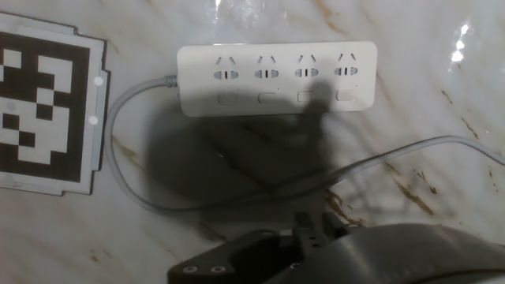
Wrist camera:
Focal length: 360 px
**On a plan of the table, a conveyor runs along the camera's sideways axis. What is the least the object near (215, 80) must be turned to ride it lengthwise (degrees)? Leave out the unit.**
1

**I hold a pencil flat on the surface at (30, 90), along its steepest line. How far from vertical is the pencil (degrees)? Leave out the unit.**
89

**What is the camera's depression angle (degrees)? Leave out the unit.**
74

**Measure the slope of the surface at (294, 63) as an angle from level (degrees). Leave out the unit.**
1

